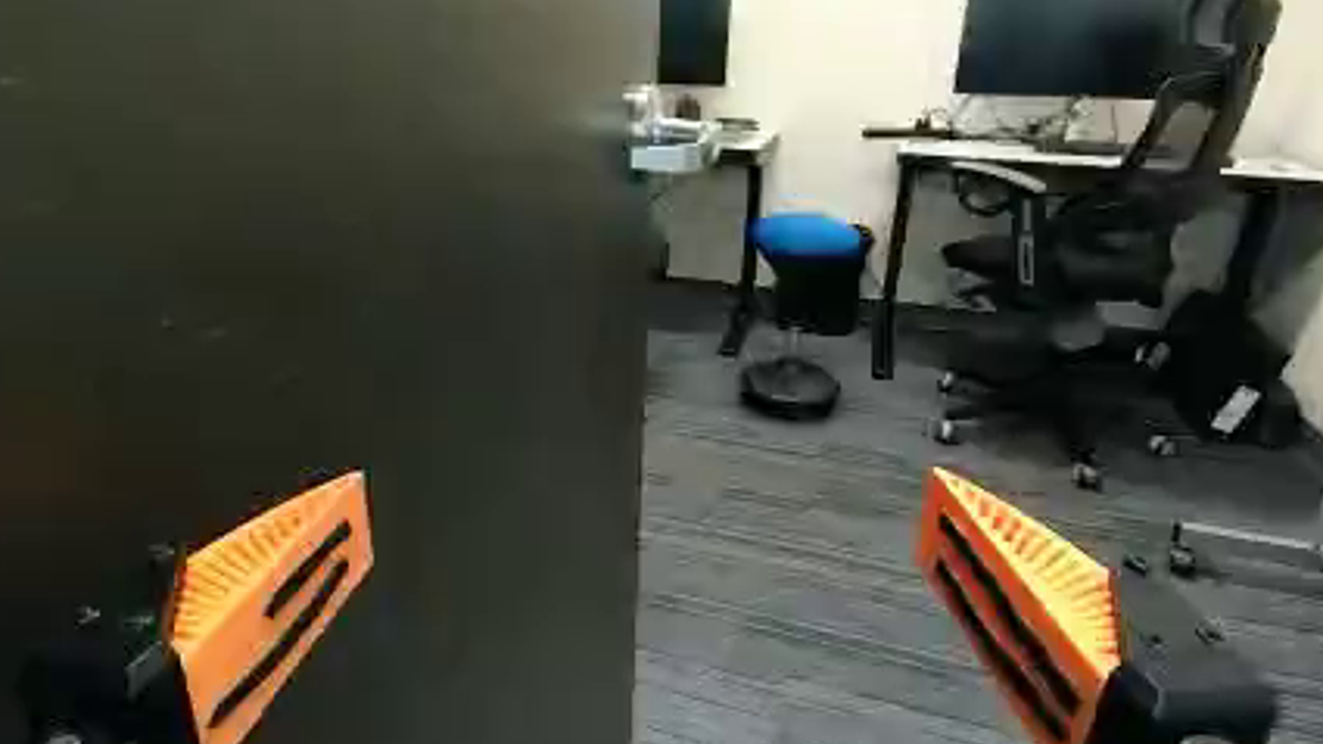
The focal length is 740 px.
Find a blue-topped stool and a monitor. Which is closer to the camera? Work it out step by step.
Blue-topped stool: at (817, 253), depth ~ 205.9 cm
Monitor: at (692, 10), depth ~ 272.0 cm
Compare the depths: 205.9 < 272.0
Closer to the camera: blue-topped stool
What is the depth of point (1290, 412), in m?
2.146
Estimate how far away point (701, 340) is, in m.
2.887
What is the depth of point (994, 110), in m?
2.665
